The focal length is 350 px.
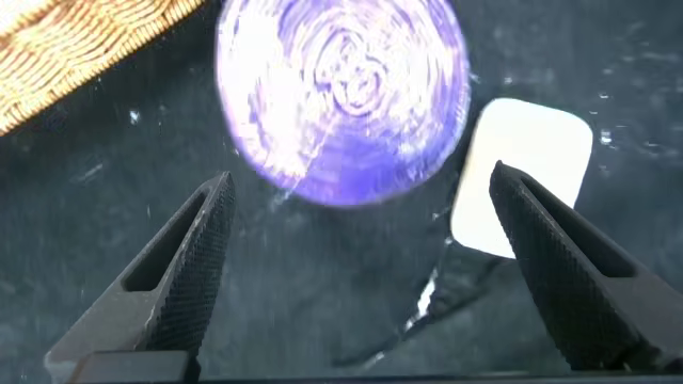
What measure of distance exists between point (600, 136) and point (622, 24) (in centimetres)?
6.6

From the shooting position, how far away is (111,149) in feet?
0.603

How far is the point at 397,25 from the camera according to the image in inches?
3.15

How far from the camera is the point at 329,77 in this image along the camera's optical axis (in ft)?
0.261

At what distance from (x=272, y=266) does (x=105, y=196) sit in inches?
3.90

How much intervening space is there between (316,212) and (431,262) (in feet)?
0.257

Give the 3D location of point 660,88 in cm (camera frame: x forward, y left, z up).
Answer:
(21.2, -20.2, 6.4)

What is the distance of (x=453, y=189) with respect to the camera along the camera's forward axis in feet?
0.681

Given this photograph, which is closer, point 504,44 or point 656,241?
point 504,44

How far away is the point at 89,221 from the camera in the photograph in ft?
0.616

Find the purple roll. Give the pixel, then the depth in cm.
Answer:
(342, 97), 8.0 cm

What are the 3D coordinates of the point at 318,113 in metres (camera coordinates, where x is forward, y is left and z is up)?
(0.080, 0.004, 0.018)

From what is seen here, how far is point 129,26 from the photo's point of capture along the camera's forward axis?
0.515 feet

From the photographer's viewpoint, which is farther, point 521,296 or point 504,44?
point 521,296

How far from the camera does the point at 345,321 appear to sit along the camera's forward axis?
21.2 cm

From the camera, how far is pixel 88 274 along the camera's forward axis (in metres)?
0.191

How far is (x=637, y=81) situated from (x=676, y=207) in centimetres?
8.8

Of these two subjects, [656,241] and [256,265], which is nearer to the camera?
[256,265]
